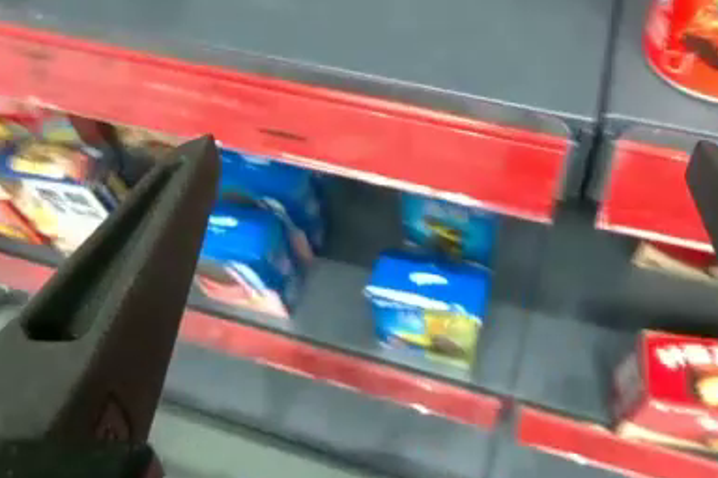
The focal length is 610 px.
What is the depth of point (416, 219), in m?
0.614
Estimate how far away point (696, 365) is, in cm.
48.8
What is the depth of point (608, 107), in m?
0.256
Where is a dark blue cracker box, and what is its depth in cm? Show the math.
Location: (427, 292)
Edge pixels: (364, 292), (483, 318)
Size in pixels = √((483 - 364)² + (318 - 292)²) = 122 px
Physical size ≈ 10.2 cm
Depth = focal length · physical size / size in pixels = 610 · 10.2 / 122 = 51.0 cm
